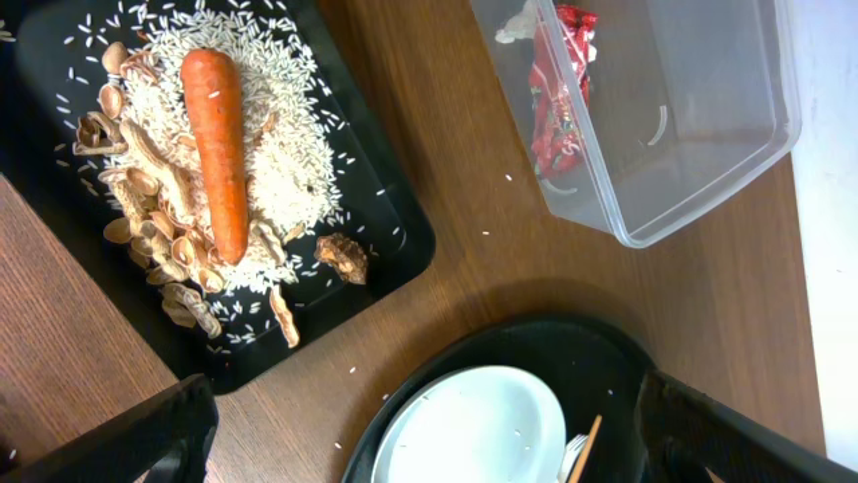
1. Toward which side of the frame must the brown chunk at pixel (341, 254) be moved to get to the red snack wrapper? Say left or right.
right
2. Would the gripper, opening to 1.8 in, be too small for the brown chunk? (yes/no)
no
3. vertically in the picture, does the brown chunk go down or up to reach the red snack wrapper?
up
